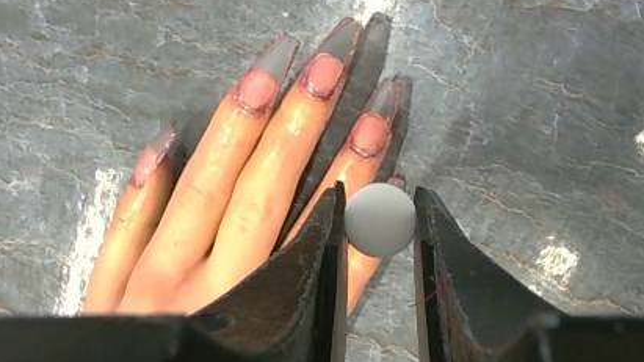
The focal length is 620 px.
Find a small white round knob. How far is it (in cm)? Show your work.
Position in the image: (383, 210)
Opposite edges: (380, 184), (380, 257)
Size in the image = 257 - 184 = 73 px
True size: about 1.6 cm
Distance from the camera = focal length * true size / size in the image = 620 * 1.6 / 73 = 13.6 cm
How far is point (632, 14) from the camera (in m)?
0.160
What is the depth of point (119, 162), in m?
0.226
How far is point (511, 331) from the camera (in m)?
0.069
